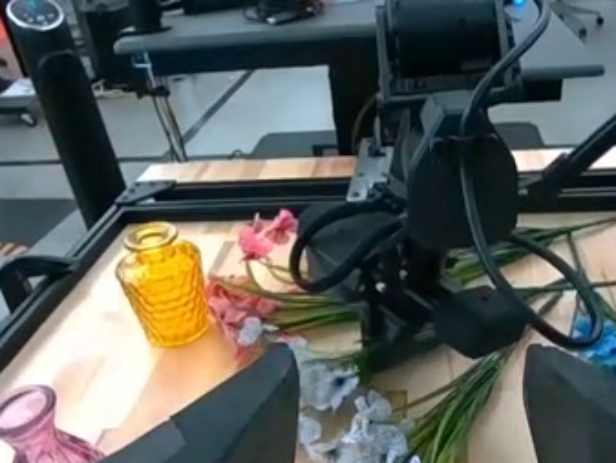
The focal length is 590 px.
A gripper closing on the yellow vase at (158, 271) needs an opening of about 65 millimetres.
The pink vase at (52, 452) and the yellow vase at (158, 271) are 192 millimetres apart.
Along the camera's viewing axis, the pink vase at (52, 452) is 336 millimetres out.
